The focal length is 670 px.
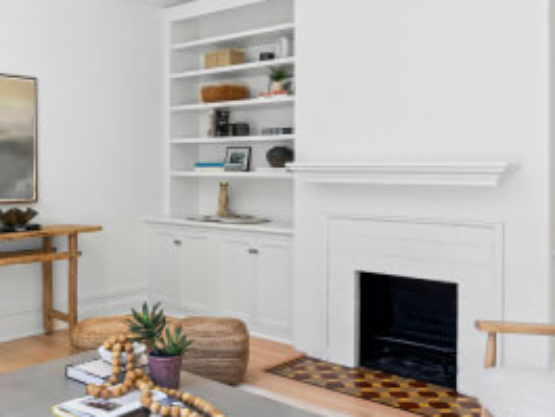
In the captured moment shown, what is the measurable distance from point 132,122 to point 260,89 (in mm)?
1064

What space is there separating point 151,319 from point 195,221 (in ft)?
8.99

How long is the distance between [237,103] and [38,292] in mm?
1999

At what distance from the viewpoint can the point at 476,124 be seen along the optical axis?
3634 mm

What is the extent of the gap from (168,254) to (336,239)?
1.72 meters

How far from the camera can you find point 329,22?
416 centimetres

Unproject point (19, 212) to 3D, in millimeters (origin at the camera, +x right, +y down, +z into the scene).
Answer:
(-1705, 25, 4332)

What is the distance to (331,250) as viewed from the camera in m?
4.20

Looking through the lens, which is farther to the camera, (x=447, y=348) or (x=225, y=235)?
(x=225, y=235)

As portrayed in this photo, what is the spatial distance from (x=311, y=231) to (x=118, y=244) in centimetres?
179

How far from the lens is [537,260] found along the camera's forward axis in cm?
347

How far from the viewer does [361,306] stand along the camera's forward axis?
4155mm

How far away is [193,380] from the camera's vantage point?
105 inches

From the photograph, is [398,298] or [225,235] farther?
[225,235]

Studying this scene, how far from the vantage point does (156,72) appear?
216 inches

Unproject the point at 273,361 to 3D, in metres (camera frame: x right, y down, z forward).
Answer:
(-0.04, 0.94, 4.21)

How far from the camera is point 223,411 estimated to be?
232 centimetres

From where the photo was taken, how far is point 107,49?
16.8 feet

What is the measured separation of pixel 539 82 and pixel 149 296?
3.41 meters

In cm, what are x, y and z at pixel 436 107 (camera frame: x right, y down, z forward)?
(86, -56, 377)
